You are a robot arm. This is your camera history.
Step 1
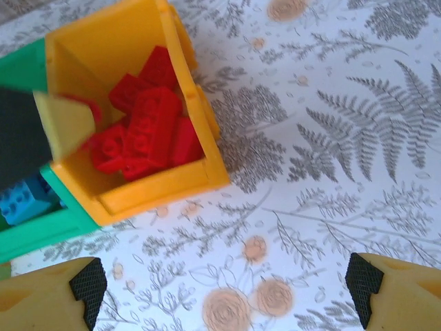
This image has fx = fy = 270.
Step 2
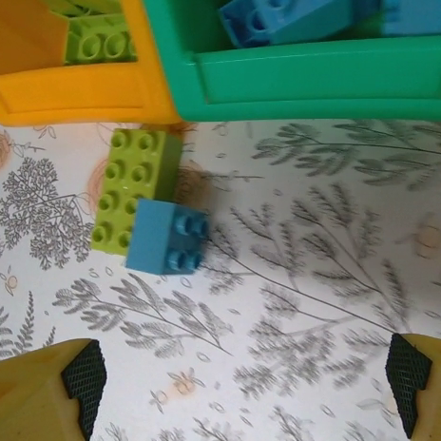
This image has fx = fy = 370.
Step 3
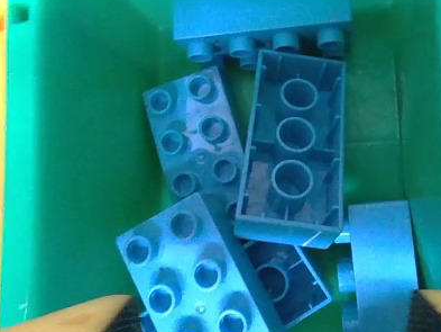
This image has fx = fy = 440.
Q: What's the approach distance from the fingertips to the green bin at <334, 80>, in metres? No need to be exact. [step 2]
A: 0.07 metres
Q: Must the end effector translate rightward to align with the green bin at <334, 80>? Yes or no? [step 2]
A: Yes
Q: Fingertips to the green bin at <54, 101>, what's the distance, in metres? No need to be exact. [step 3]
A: 0.08 metres
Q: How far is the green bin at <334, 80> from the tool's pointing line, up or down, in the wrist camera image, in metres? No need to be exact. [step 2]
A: Up 0.06 metres
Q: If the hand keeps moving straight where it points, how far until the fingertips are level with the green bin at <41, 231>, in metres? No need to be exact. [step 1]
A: 0.12 metres
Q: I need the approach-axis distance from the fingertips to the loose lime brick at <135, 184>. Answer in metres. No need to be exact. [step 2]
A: 0.10 metres
